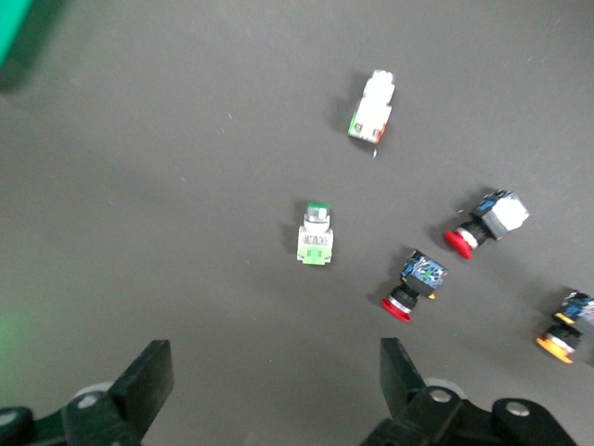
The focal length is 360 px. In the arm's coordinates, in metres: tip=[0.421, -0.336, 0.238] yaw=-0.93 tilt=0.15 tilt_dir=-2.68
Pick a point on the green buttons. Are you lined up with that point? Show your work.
Green buttons: at (316, 233)
Where the gripper would land: (296, 231)
Error right in the picture ≈ 0.022 m
Error up in the picture ≈ 0.005 m
Picture right, in the arm's axes = (cos(yaw), sin(yaw)) = (cos(-0.93), sin(-0.93)) = (0.598, -0.802)
Picture up, in the arm's axes = (-sin(yaw), cos(yaw)) = (0.802, 0.598)
Move = error right * picture right + error up * picture up = 0.022 * (0.598, -0.802) + 0.005 * (0.802, 0.598) = (0.017, -0.015) m
Target = tip + move = (0.421, -0.336) + (0.017, -0.015) = (0.438, -0.351) m
Distance to move = sqrt(0.017^2 + (-0.015)^2) = 0.023 m
Lined up (within 0.02 m)? 0.023 >= 0.02, so no
